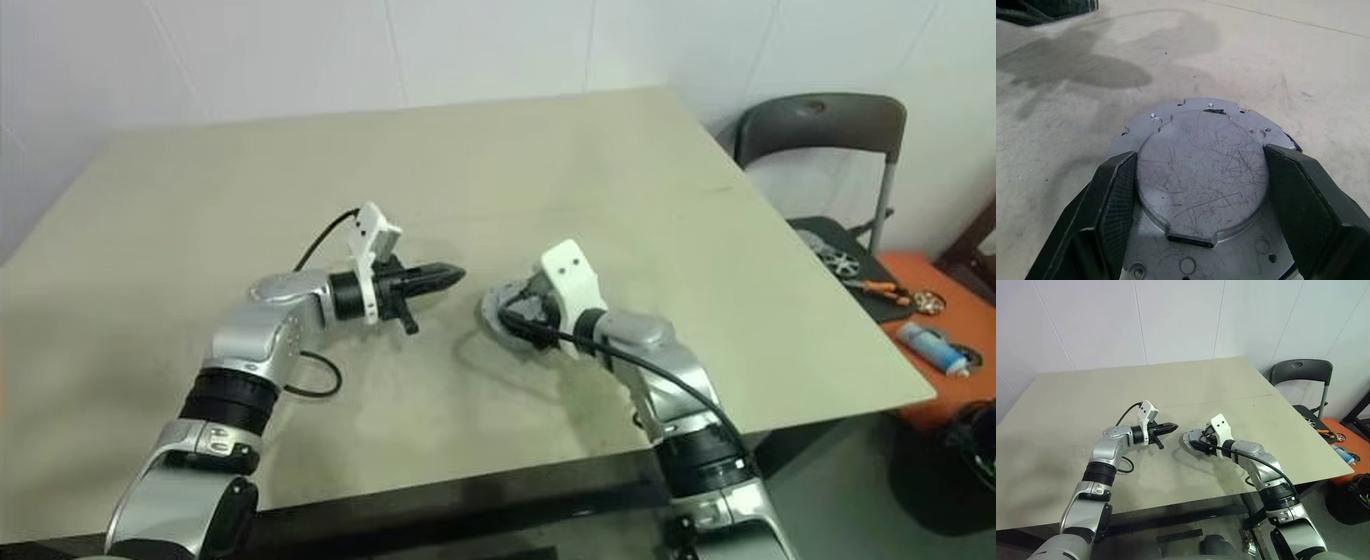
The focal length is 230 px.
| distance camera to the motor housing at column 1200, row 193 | 8.9 centimeters |
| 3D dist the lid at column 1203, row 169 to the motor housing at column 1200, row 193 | 1.1 centimeters |
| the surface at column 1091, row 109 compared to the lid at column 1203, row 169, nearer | The lid at column 1203, row 169 |
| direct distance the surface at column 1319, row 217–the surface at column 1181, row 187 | 4.7 centimeters |
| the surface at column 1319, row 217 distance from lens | 6.2 centimeters |
